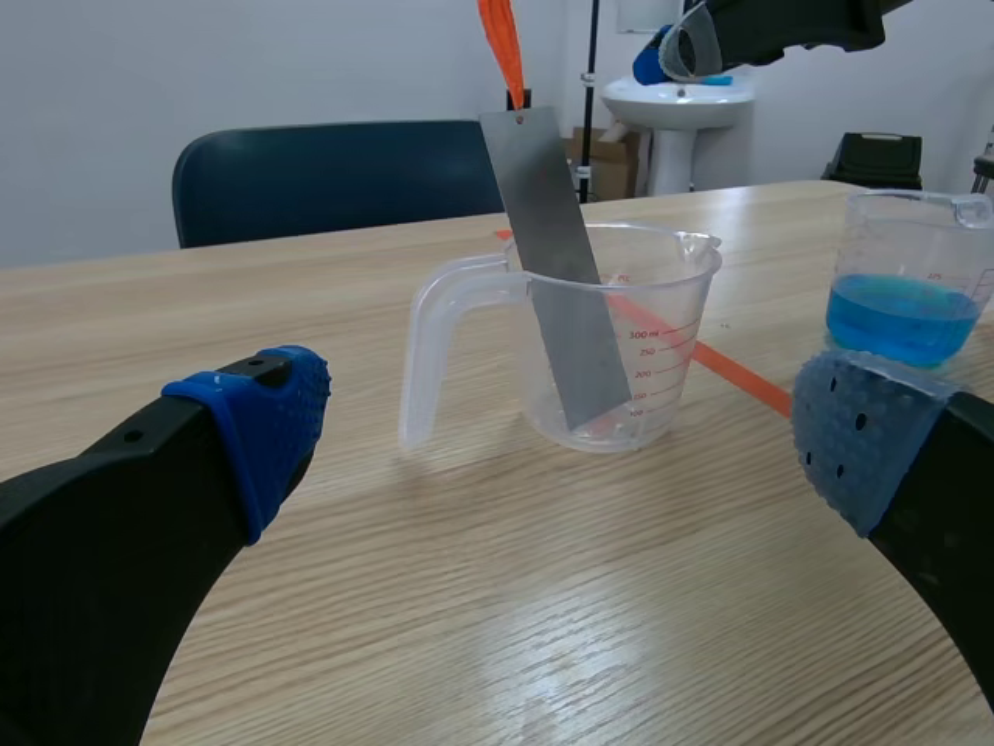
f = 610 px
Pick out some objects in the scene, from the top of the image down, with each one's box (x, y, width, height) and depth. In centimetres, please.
1. white pedestal sink: [601, 78, 152, 116]; 208.6 cm
2. dark blue chair: [172, 121, 331, 128]; 68.2 cm
3. cardboard box: [565, 127, 75, 75]; 223.4 cm
4. clear plastic measuring cup: [826, 191, 168, 174]; 32.7 cm
5. clear plastic measuring cup: [399, 224, 323, 228]; 23.6 cm
6. blue liquid: [826, 275, 156, 90]; 34.0 cm

